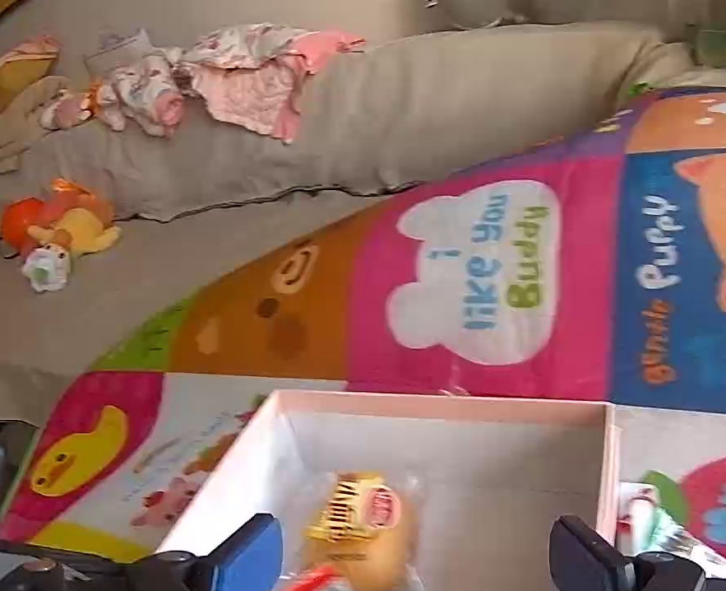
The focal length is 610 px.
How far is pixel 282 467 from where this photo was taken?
1.142ft

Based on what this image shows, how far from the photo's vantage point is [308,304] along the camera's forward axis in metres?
0.49

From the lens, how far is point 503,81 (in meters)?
0.98

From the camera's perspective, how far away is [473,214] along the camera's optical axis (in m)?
0.45

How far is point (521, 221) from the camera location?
41.9 cm

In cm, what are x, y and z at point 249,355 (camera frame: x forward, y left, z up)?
(51.4, 9.7, -4.9)

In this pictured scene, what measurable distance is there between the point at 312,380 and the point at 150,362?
0.20 metres

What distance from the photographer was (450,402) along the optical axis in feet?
1.04

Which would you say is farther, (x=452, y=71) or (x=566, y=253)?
(x=452, y=71)

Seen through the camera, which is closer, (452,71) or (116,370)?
(116,370)

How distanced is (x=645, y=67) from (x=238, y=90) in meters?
0.79

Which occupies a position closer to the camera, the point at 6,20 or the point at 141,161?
the point at 141,161

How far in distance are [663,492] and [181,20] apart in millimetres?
1592

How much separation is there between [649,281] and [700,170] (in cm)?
9.0

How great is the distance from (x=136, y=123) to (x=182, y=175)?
0.19 metres

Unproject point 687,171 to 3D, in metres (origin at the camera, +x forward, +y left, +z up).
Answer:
(0.373, -0.218, 0.091)

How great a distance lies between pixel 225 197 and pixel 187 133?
177 mm

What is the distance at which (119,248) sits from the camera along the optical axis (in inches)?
51.60

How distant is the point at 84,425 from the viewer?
1.963ft

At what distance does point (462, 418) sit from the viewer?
0.32 meters

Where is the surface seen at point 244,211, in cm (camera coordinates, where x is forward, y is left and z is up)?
(124.6, 24.4, 17.5)

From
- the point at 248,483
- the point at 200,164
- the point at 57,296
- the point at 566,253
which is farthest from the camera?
the point at 200,164

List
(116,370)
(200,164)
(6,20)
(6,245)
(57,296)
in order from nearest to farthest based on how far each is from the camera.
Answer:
(116,370), (57,296), (200,164), (6,245), (6,20)
